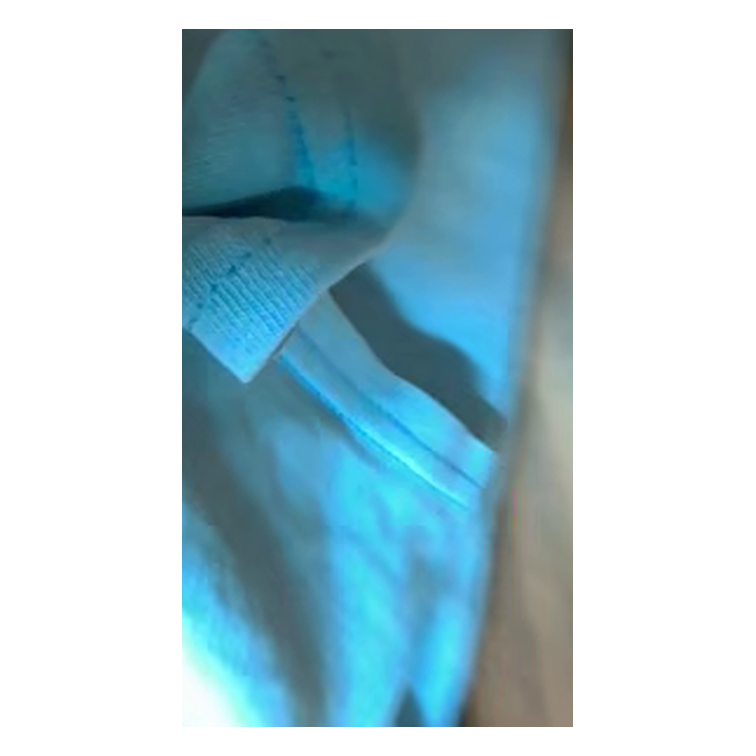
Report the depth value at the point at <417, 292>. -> Estimated at 22.3 cm.
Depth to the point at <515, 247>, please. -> Roughly 21.7 cm from the viewpoint.
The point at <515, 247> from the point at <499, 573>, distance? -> approx 9.8 cm
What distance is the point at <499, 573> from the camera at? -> About 24.2 cm.
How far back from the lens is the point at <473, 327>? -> About 22.4 cm from the camera.
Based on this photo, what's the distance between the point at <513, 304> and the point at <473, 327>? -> approx 1.3 cm
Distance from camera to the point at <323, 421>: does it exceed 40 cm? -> no
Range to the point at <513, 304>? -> It's 22.1 cm away.
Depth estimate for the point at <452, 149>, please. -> Approximately 20.6 cm.
